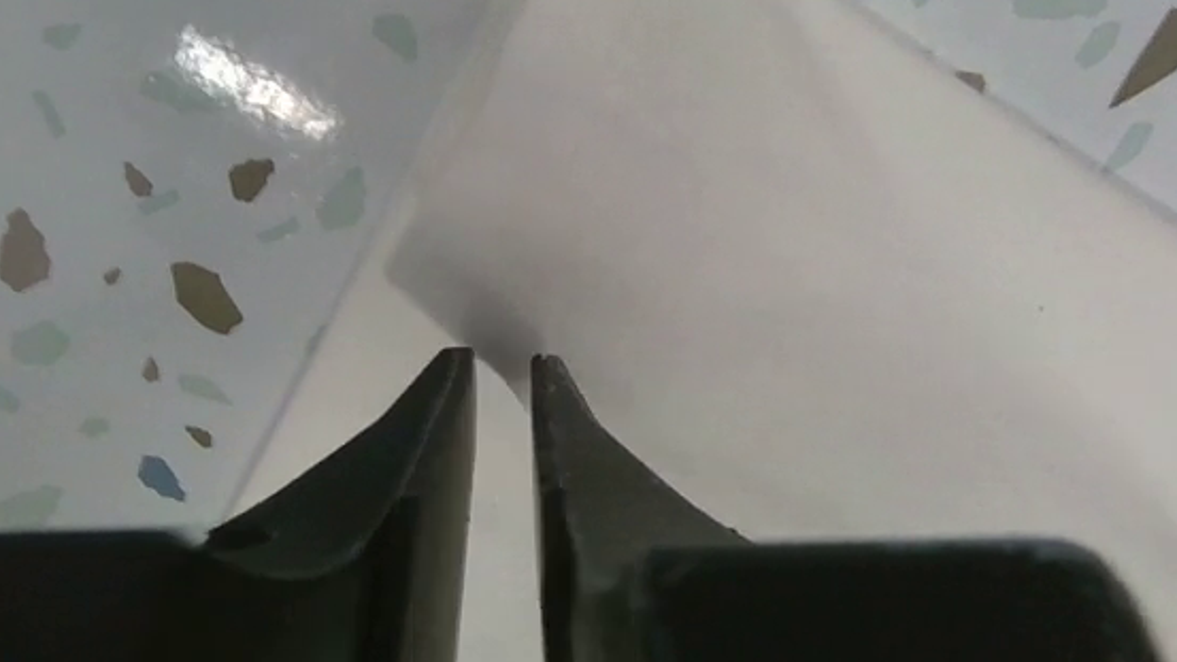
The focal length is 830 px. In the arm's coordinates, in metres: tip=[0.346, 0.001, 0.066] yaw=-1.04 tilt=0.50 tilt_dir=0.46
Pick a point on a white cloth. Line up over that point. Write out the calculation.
White cloth: at (841, 296)
Where the gripper would land: (500, 256)
Gap right in the image ≈ 0.085 m
Gap up in the image ≈ -0.012 m
Image right, in the arm's axes = (cos(yaw), sin(yaw)) = (cos(-1.04), sin(-1.04)) = (0.506, -0.862)
Image up, in the arm's axes = (-sin(yaw), cos(yaw)) = (0.862, 0.506)
Move = gap right × image right + gap up × image up = 0.085 × (0.506, -0.862) + (-0.012) × (0.862, 0.506) = (0.033, -0.079) m
New position = tip + move = (0.346, 0.001) + (0.033, -0.079) = (0.379, -0.078) m
Length of the move = √(0.033² + (-0.079)²) = 0.086 m
Lined up before the move (within 0.02 m)? 0.086 ≥ 0.02, so no
